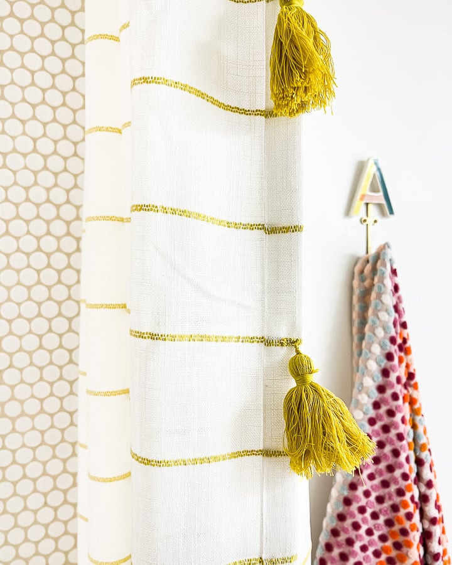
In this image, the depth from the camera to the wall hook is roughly 84.2cm.
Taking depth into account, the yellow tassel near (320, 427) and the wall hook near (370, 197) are 33.2cm apart.
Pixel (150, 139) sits 59.5cm from the camera.
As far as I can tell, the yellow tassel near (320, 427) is 59.9cm from the camera.
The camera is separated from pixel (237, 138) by 64.4cm.
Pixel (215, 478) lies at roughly 61.6cm from the camera.
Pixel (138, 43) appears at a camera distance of 59.6cm.
